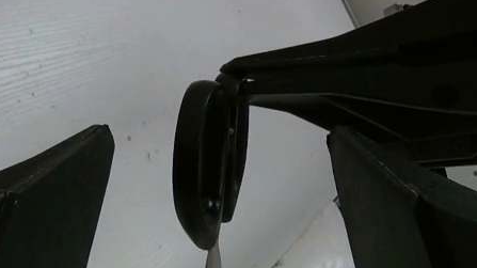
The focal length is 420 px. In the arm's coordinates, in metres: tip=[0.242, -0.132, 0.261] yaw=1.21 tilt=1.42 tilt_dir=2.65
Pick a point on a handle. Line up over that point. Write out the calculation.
Handle: pixel (205, 176)
Going straight down, the gripper lands at: (220, 132)
Gap right in the image ≈ -0.009 m
Gap up in the image ≈ -0.018 m
Image right, in the arm's axes = (cos(yaw), sin(yaw)) = (cos(1.21), sin(1.21)) = (0.353, 0.936)
Image up, in the arm's axes = (-sin(yaw), cos(yaw)) = (-0.936, 0.353)
Move = gap right × image right + gap up × image up = -0.009 × (0.353, 0.936) + (-0.018) × (-0.936, 0.353) = (0.014, -0.015) m
Goal = tip + move = (0.242, -0.132) + (0.014, -0.015) = (0.256, -0.147) m
Distance to move = √(0.014² + (-0.015)²) = 0.021 m
Already lined up (within 0.02 m)? 0.021 ≥ 0.02, so no
